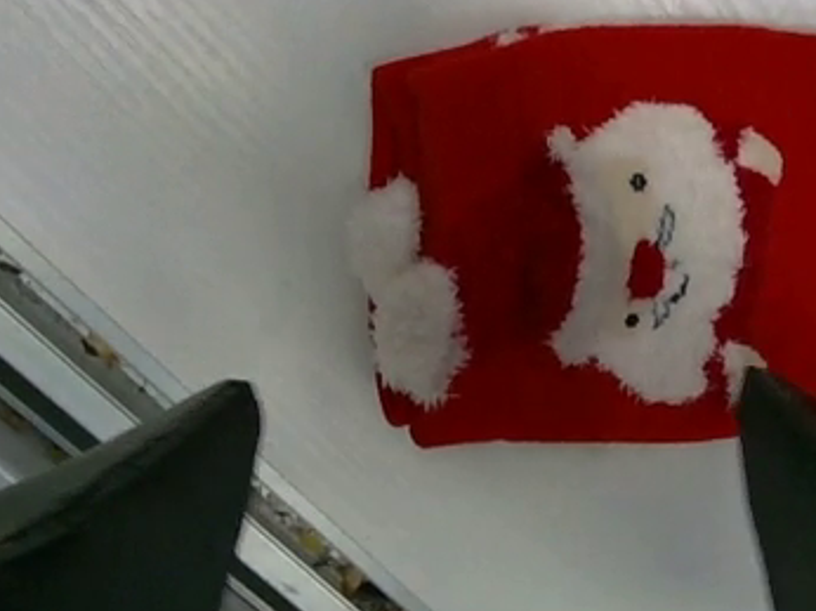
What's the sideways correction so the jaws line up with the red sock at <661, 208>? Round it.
3 cm to the right to line up with the red sock at <661, 208>.
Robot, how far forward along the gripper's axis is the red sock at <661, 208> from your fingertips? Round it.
4 cm.
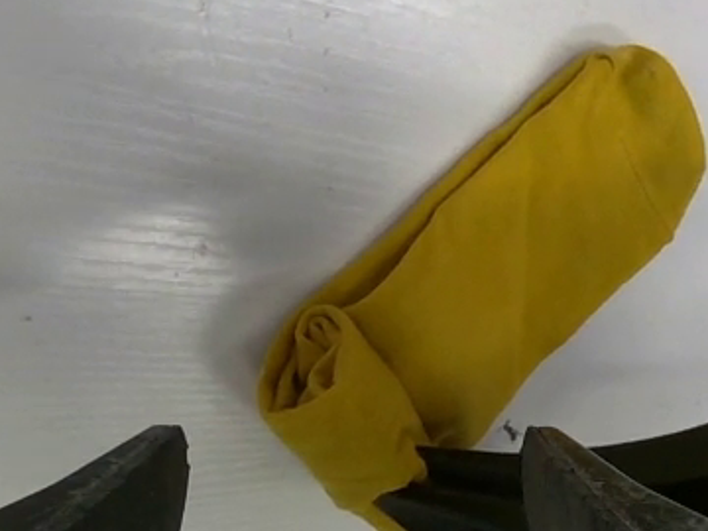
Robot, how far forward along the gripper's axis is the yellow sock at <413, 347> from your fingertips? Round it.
7 cm.
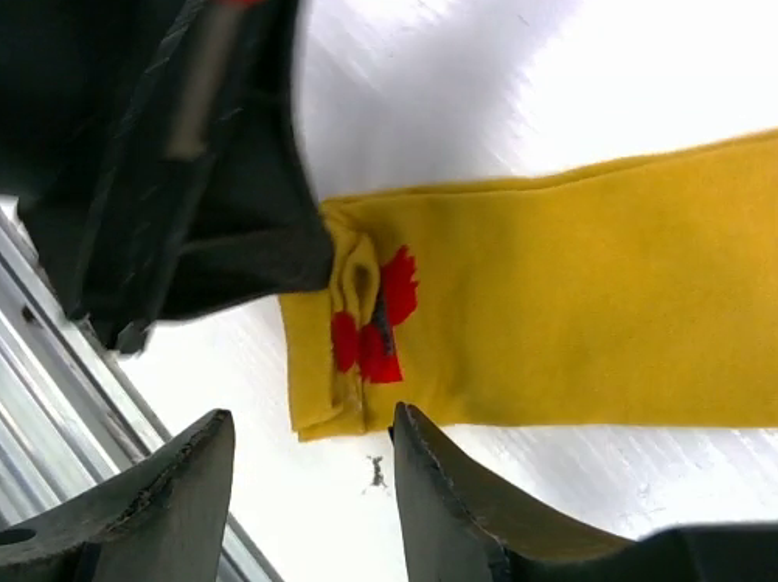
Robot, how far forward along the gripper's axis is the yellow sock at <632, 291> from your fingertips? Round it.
4 cm.
